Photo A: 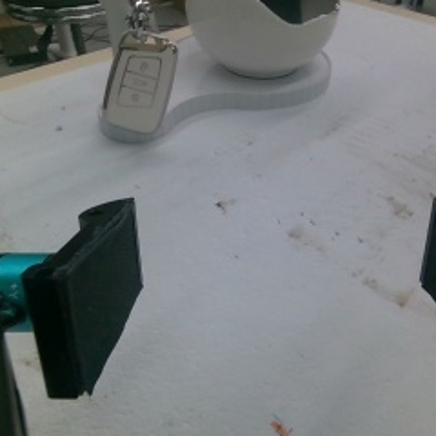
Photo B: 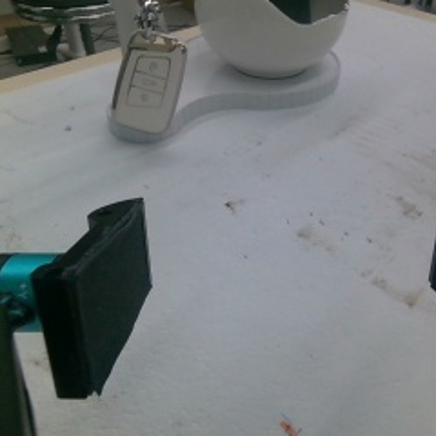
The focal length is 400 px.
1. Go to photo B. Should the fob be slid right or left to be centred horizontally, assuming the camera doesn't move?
right
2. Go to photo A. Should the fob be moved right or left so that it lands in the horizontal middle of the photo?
right
